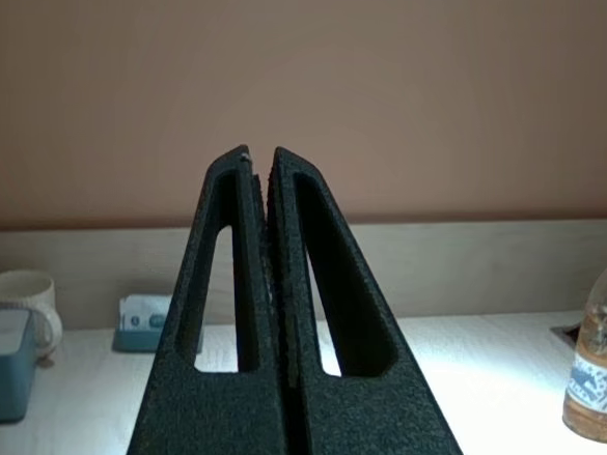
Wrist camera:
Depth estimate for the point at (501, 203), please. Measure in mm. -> 1065 millimeters
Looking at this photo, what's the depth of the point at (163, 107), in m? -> 0.869 meters
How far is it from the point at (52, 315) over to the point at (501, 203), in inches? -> 26.4 inches
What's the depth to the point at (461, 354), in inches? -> 37.9 inches
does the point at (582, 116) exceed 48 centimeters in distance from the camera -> yes
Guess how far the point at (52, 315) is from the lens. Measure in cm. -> 81.3 centimeters
